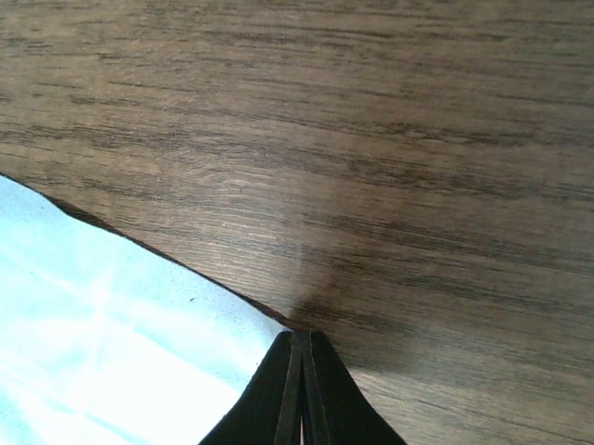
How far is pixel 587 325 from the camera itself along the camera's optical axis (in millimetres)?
76

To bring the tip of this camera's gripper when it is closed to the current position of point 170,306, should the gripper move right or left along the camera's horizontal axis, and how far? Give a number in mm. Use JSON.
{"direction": "left", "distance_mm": 37}

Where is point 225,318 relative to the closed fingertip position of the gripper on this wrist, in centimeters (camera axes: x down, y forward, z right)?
(-0.8, 0.3, -2.1)

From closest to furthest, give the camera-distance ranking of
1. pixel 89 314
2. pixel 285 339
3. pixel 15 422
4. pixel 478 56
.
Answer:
pixel 478 56
pixel 285 339
pixel 89 314
pixel 15 422

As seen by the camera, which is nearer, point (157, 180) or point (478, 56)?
point (478, 56)

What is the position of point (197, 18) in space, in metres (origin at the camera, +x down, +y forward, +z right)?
(-0.040, 0.071, -0.019)

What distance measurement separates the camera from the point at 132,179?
0.291 feet

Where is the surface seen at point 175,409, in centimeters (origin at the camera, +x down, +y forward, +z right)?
(6.2, 11.9, -4.0)

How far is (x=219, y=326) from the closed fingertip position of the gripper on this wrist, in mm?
24

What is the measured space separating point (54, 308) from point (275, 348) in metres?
0.079

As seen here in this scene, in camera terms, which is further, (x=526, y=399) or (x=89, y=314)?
(x=89, y=314)

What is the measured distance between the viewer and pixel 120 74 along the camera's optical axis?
0.079 m

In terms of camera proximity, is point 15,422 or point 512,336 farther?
point 15,422

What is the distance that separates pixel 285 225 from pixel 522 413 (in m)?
0.075

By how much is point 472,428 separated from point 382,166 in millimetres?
75

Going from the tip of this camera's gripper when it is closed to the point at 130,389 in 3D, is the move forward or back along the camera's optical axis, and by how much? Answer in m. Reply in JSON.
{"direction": "forward", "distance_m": 0.025}

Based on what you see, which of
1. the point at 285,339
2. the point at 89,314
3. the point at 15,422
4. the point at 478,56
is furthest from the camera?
the point at 15,422

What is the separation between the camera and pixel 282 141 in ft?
0.251

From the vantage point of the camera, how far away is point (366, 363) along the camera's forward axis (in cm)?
9.4

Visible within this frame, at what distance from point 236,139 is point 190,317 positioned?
53 millimetres

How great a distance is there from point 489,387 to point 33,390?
0.511 feet

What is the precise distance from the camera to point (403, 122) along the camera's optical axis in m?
0.070

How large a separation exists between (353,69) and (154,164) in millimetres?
50

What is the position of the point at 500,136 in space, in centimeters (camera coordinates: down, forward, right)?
(-1.6, 6.6, 3.8)

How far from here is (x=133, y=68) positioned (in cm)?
7.8

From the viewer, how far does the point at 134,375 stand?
11.7 cm

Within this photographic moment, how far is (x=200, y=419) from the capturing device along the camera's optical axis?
118 mm
